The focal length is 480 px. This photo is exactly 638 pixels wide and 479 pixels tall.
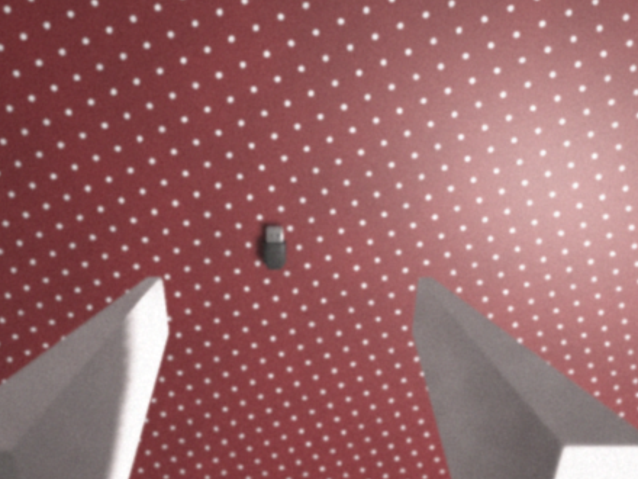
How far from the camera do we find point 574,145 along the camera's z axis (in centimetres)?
36.3

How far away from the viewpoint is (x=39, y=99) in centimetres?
32.0

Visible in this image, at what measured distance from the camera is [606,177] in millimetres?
376

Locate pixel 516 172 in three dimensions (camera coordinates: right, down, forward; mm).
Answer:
(149, -52, 369)

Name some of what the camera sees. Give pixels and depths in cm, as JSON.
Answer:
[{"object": "USB stick", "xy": [274, 248], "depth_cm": 37.2}]

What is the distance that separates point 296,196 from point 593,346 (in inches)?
11.88

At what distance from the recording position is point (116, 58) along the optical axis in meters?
0.31

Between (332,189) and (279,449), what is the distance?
0.27 m

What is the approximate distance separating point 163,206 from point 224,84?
104 mm

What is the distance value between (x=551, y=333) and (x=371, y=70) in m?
0.28

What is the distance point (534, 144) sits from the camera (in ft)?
1.18

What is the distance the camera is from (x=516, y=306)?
423mm

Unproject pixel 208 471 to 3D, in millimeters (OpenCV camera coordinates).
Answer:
(-109, 224, 481)

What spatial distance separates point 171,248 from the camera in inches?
14.79

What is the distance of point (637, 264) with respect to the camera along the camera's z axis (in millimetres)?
413
